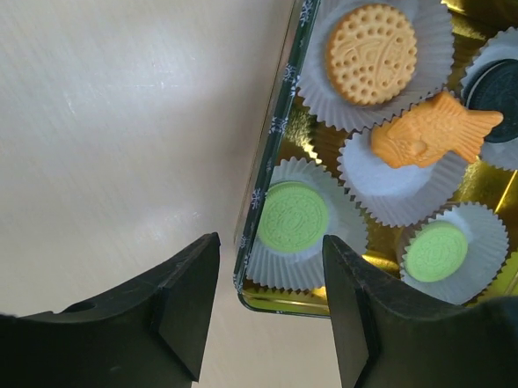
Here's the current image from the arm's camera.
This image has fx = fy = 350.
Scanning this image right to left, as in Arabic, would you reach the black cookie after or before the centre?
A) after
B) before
B)
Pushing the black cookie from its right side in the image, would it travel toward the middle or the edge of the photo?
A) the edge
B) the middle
B)
